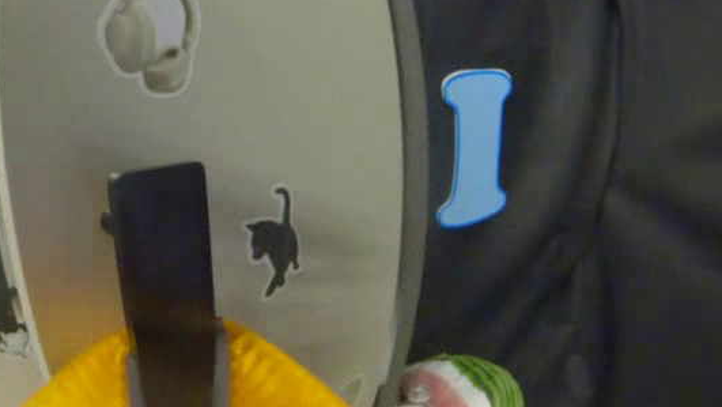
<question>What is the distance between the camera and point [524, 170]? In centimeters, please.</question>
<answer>55.5 centimeters</answer>
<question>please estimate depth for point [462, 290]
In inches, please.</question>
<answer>22.9 inches</answer>
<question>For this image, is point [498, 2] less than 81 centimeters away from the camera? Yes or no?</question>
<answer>yes</answer>
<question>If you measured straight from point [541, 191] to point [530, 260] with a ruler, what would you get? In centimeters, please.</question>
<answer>11.0 centimeters</answer>
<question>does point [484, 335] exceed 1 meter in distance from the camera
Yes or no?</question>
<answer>no</answer>
